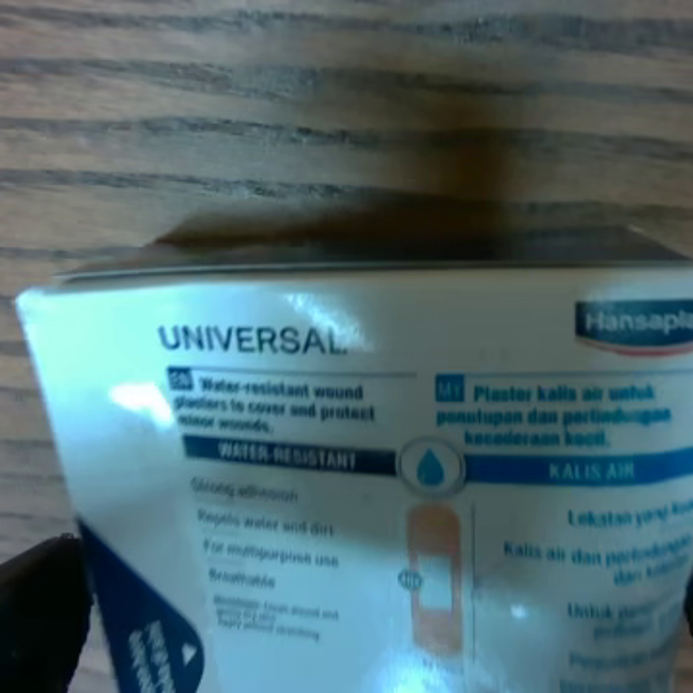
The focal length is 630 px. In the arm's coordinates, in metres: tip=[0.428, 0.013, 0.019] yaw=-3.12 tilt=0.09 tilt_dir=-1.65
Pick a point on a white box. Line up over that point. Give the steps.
White box: at (388, 443)
Spot straight below the gripper: (379, 574)
Offset right in the picture ≈ 0.001 m
Offset up in the picture ≈ 0.029 m
Picture right, in the arm's axes = (cos(yaw), sin(yaw)) = (cos(-3.12), sin(-3.12)) = (-1.000, -0.022)
Picture up, in the arm's axes = (-sin(yaw), cos(yaw)) = (0.022, -1.000)
Move = offset right × picture right + offset up × picture up = 0.001 × (-1.000, -0.022) + 0.029 × (0.022, -1.000) = (0.000, -0.029) m
Goal = tip + move = (0.428, 0.013) + (0.000, -0.029) = (0.428, -0.016) m
Length of the move = √(0.000² + (-0.029)²) = 0.029 m
Lined up before the move (within 0.02 m)? 0.029 ≥ 0.02, so no
